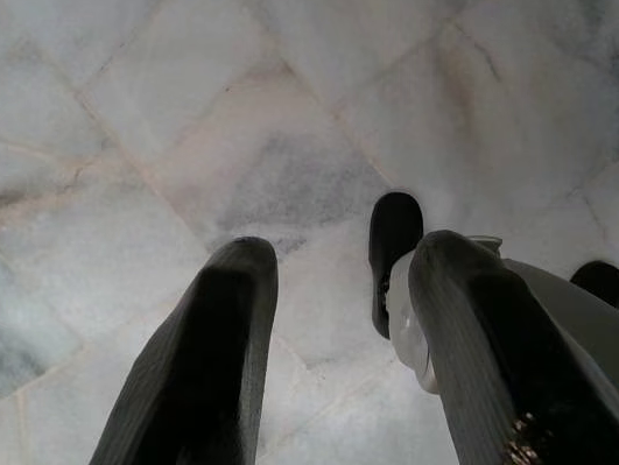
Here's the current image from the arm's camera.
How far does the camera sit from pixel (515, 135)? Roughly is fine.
25 inches.
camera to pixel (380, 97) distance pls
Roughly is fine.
25 inches.
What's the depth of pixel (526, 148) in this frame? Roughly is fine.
25 inches.
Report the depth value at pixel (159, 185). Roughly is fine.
26 inches.
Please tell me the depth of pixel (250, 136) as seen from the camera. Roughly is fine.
25 inches.
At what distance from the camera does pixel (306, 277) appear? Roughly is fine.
26 inches.
